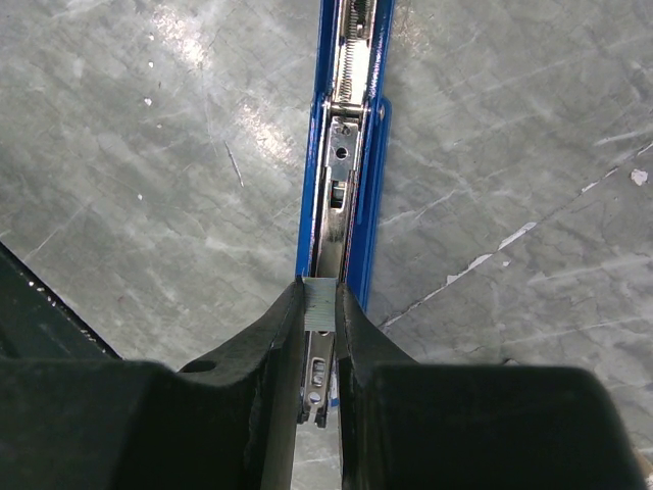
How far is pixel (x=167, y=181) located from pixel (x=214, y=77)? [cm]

5.3

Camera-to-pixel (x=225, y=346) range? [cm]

8.9

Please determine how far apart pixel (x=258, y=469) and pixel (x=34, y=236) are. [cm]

20.2

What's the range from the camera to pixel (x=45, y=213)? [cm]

20.2

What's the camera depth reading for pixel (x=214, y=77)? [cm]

17.0

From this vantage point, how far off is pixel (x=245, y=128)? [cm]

17.5

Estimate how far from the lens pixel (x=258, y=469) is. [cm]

7.2

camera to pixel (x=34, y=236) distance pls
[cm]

20.7

